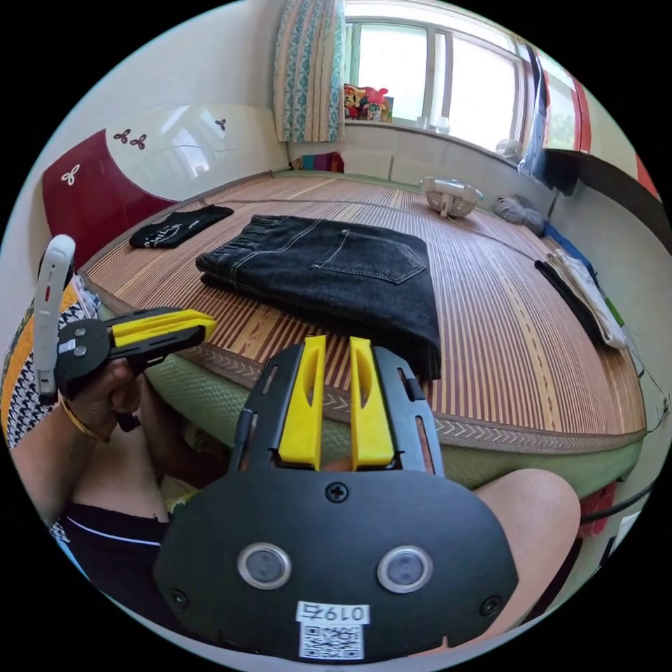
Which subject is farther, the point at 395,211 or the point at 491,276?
the point at 395,211

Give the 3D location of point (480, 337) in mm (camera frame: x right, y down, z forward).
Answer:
(293, -11, 340)

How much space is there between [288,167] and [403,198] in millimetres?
1764

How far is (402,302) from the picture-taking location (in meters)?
0.31

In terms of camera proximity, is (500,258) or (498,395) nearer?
(498,395)

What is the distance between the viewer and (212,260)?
1.132ft

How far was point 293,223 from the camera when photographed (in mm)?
471

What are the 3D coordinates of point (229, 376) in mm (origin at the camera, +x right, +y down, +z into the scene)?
(-173, 55, 285)

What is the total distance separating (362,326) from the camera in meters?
0.31

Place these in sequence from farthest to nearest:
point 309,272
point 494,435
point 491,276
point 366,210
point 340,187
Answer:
point 340,187 > point 366,210 > point 491,276 > point 309,272 > point 494,435

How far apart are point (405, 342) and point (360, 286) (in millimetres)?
122

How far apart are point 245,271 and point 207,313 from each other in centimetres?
12.4

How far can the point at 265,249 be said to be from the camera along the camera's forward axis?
39.4 cm

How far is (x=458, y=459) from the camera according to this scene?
214 mm

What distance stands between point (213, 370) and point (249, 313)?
0.422ft

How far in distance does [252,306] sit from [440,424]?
1.265 feet

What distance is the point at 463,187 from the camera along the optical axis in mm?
766

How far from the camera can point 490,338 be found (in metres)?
0.34

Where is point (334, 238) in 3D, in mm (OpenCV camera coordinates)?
(-8, -254, 441)

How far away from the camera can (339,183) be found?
128.6 centimetres

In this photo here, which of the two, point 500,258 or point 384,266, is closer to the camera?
point 384,266

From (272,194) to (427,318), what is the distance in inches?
50.99

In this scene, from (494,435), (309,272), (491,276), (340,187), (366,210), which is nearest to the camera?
(494,435)
